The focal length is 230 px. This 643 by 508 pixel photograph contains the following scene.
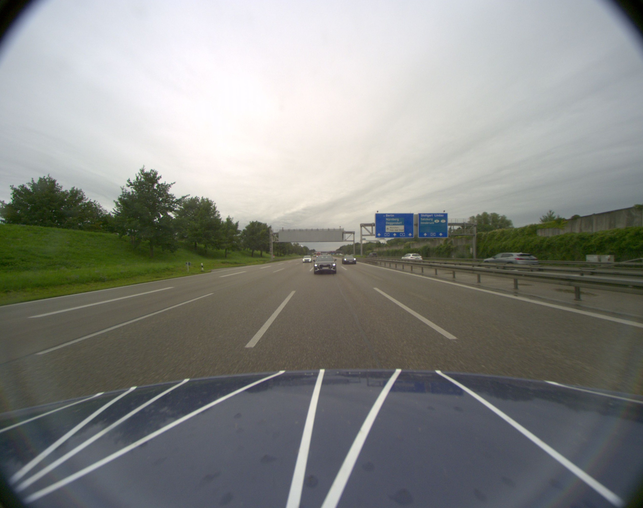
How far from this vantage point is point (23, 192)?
33.7m

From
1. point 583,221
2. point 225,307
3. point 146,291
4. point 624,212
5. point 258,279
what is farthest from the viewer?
point 583,221

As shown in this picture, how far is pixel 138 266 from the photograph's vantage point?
2511cm

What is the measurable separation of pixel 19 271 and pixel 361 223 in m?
48.4

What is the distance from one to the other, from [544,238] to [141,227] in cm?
5687

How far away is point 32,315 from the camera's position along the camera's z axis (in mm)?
7499

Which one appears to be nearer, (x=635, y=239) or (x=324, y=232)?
(x=635, y=239)

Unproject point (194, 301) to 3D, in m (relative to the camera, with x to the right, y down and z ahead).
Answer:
(-5.07, 1.76, 8.90)

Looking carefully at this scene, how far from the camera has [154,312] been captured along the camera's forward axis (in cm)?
717

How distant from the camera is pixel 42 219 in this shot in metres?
34.5

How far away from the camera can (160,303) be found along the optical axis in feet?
28.1

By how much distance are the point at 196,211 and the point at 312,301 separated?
168ft

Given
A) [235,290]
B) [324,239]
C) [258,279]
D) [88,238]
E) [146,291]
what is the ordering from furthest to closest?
1. [324,239]
2. [88,238]
3. [258,279]
4. [146,291]
5. [235,290]

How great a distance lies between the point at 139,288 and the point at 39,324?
25.3ft

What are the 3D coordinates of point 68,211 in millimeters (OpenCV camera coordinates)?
(-40081, -7055, 35626)

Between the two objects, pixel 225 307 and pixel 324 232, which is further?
pixel 324 232

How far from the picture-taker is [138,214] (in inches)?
1261

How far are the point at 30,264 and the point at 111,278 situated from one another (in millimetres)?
6928

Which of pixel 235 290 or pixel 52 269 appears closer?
pixel 235 290

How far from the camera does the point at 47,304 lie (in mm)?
9260

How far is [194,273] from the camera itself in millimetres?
22774

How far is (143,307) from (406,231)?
51317mm

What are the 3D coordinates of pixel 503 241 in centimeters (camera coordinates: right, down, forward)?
(3541, -285, 4420)
